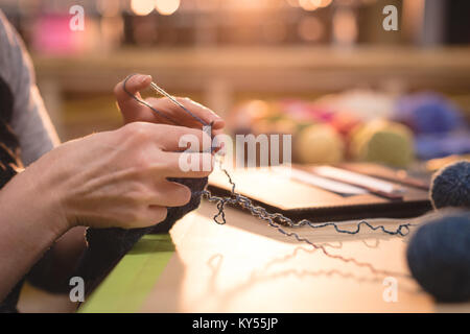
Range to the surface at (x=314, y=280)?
roughly 59.6cm
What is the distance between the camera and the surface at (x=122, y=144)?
roughly 62.7cm
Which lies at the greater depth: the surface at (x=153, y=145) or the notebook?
the notebook
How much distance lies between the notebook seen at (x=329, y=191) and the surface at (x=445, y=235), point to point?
roughly 23.8cm
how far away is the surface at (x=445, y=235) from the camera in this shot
roughly 55.8cm
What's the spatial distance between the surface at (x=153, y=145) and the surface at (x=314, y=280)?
roughly 16.6cm
